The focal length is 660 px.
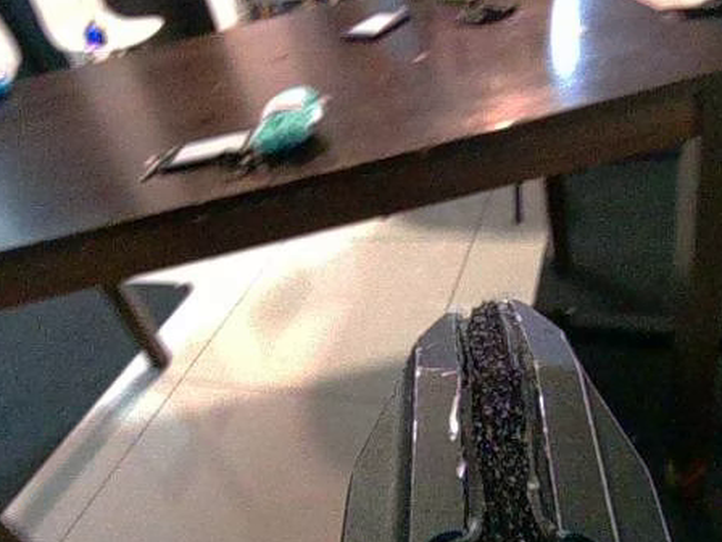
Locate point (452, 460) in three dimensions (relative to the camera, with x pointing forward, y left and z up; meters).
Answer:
(0.072, -0.010, -0.021)

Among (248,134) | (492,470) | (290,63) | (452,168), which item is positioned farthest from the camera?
(290,63)

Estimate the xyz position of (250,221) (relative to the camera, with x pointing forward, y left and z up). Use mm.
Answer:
(593, 98, 44)

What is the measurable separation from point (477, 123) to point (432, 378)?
526mm

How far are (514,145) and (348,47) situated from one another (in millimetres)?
404

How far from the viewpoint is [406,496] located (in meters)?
0.068

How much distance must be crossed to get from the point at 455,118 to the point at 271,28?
575 mm

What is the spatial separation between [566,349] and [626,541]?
0.028 metres

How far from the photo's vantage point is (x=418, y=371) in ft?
0.276

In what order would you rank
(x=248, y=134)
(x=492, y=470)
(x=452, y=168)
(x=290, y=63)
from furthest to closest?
(x=290, y=63) > (x=248, y=134) > (x=452, y=168) > (x=492, y=470)

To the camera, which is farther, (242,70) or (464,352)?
(242,70)

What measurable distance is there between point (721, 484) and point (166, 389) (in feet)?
3.480

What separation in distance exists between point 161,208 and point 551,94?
367mm

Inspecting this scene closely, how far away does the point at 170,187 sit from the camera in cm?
62.9

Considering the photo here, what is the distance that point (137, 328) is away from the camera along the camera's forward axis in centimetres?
140.6

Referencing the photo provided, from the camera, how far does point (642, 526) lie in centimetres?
6.5

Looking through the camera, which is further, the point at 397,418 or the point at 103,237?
the point at 103,237

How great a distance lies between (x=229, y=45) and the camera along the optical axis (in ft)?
3.371

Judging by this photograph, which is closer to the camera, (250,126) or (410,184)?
(410,184)

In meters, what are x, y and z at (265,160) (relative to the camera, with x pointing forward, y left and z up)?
(0.626, 0.090, 0.104)

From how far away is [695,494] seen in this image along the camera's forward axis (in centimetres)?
90.1

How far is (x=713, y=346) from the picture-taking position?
2.507 feet

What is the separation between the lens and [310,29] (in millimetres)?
1001
